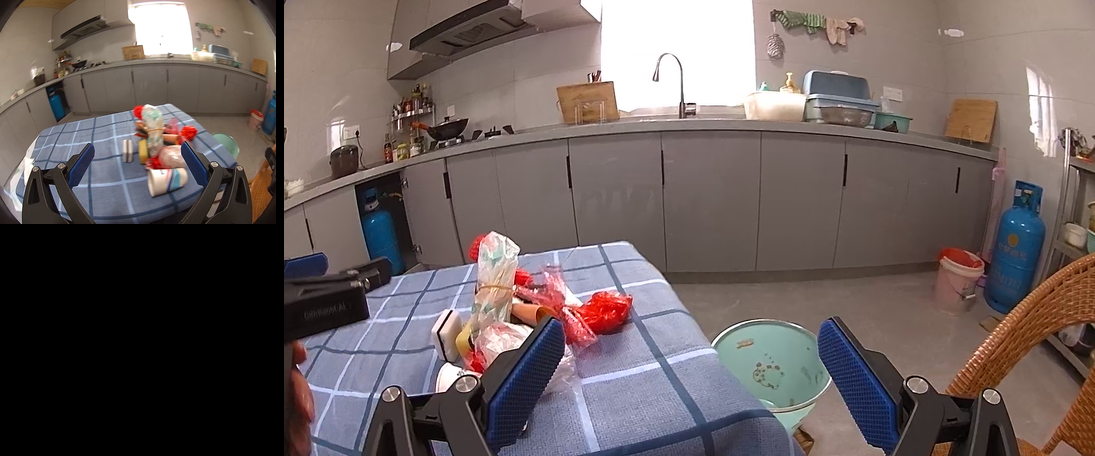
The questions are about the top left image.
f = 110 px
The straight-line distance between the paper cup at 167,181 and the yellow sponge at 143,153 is 0.110 m.
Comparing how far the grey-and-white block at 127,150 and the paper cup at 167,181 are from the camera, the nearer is the paper cup.
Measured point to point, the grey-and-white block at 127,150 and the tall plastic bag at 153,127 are 0.101 m apart.
